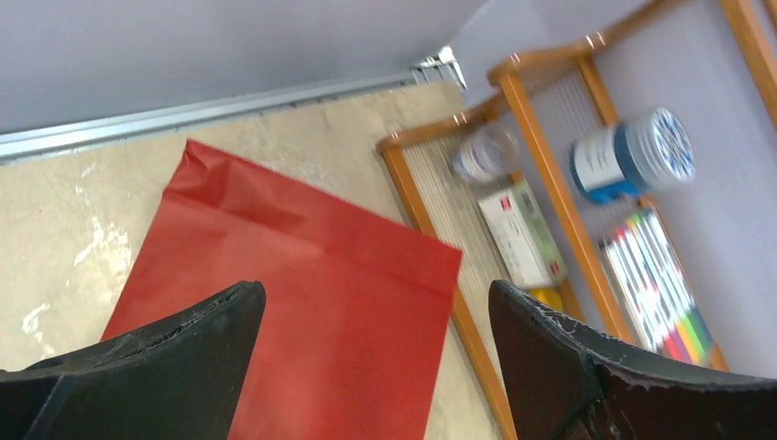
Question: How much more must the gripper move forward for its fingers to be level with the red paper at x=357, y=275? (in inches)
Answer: around 3.6 inches

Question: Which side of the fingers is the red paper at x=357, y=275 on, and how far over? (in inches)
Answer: 0.8 inches left

